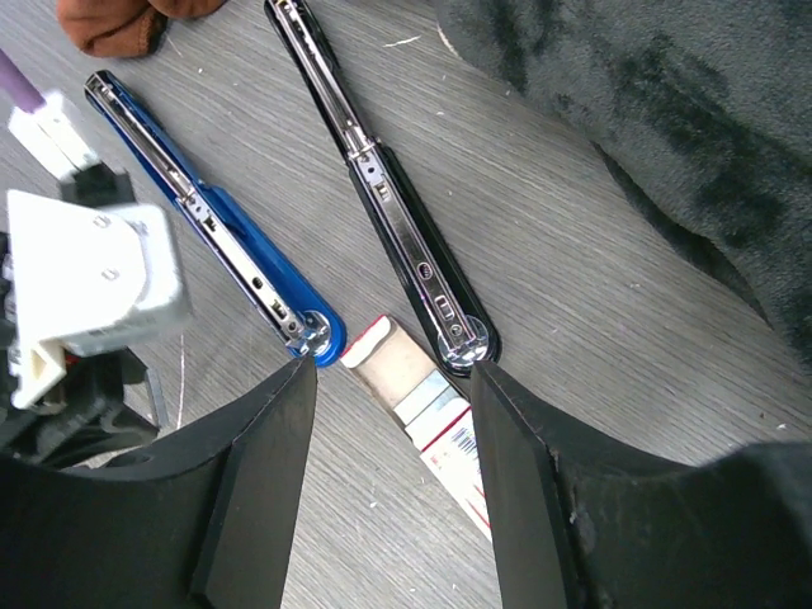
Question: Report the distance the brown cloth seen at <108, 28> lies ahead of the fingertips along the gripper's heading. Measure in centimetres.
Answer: 31.0 cm.

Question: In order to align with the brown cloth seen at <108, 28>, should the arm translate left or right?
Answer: Left.

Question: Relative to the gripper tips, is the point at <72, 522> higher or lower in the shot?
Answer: Lower.

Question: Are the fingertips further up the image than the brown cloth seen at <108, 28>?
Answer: No.

